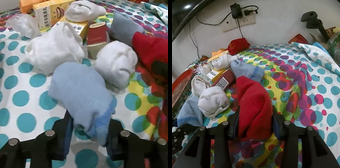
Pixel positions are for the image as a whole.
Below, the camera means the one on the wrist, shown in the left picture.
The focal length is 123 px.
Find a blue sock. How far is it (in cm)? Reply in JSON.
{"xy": [81, 91], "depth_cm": 10.3}
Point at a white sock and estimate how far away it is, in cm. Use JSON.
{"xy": [115, 62], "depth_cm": 13.2}
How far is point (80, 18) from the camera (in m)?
0.185
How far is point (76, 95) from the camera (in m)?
0.102
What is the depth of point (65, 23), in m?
0.137
